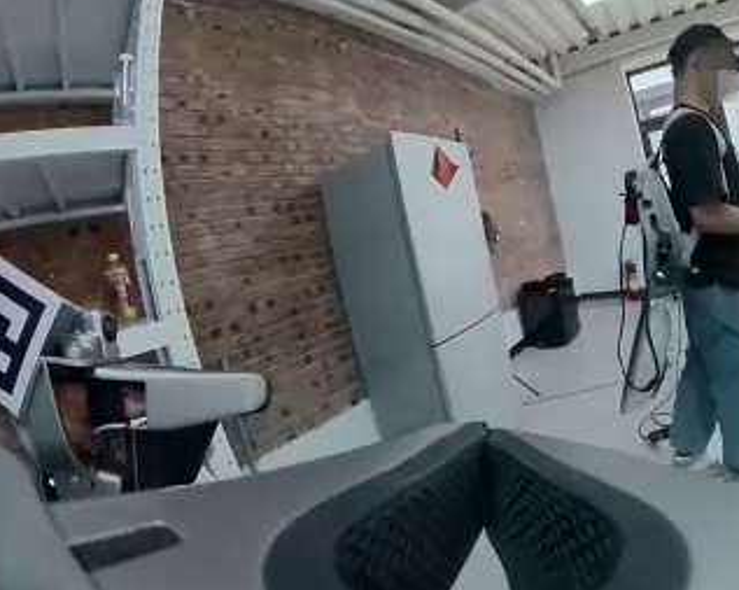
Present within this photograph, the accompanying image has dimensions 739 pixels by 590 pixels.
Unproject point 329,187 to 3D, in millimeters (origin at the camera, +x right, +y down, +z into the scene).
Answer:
(-193, -481, 1617)

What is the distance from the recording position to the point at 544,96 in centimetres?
326.2

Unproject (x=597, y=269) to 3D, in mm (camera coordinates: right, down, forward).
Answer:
(2497, -252, 3339)

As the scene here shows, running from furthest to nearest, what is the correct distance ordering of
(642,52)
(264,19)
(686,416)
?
1. (642,52)
2. (264,19)
3. (686,416)

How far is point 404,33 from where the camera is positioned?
76.83 inches

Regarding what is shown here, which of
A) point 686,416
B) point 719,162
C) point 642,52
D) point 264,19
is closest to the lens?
point 719,162

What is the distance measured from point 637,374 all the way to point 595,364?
4.567ft

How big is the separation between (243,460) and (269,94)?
5.271 feet

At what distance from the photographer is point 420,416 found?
5.004 feet

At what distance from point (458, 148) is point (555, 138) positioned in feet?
8.811

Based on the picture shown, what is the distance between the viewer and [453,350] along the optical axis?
139.8 centimetres

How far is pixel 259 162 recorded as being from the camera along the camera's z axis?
158.5cm

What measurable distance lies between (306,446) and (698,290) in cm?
166.6

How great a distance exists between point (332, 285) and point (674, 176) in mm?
1516

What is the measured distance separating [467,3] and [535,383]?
8.745 feet

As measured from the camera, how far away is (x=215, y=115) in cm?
145.2

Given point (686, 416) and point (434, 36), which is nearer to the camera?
point (686, 416)

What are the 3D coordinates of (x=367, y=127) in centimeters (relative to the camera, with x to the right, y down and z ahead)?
(-5.3, -95.5, 194.6)

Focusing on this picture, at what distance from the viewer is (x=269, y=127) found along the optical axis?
160.2 centimetres

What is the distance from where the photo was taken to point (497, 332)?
1592 mm

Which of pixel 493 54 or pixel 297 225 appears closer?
pixel 297 225

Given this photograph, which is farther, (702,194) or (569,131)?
(569,131)

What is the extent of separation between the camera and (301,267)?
170.5 cm
